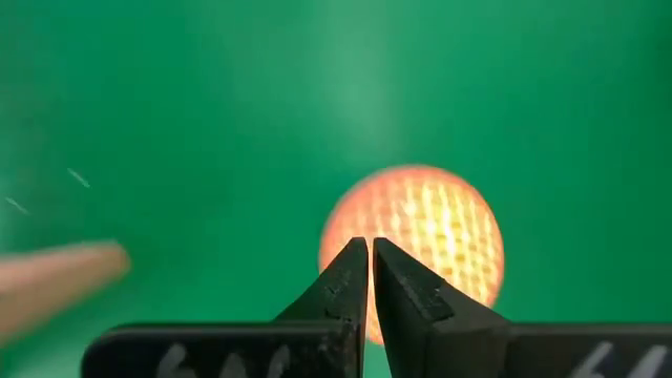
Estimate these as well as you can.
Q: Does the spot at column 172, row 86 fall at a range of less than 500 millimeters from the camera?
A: yes
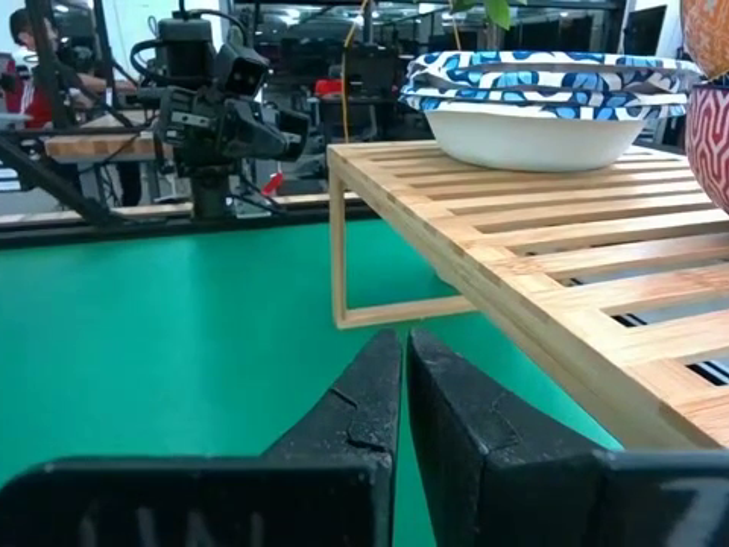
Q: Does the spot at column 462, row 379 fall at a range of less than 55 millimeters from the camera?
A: no
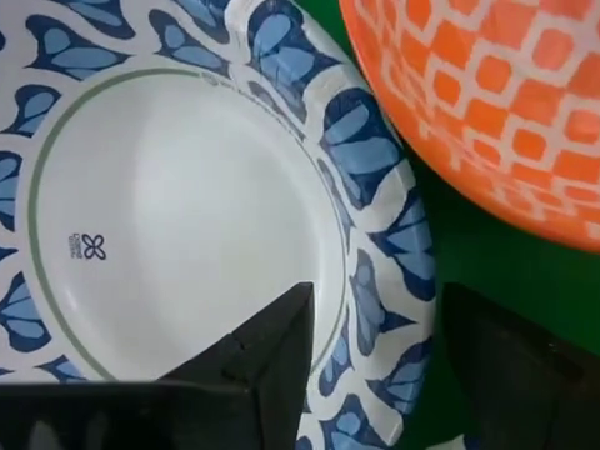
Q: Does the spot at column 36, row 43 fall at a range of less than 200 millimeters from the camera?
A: yes
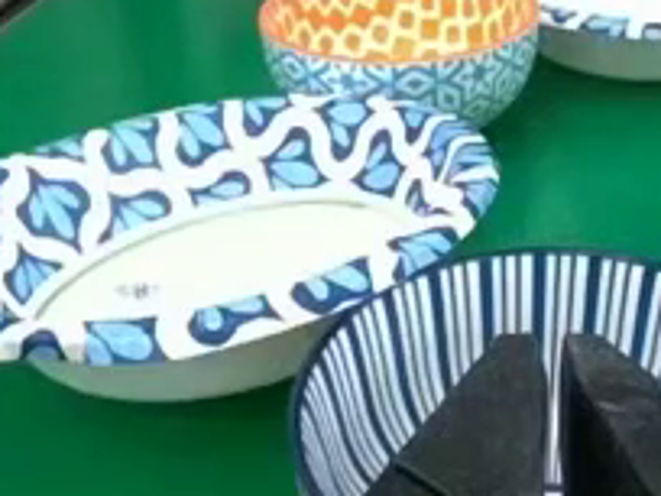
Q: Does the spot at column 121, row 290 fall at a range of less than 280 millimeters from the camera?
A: no
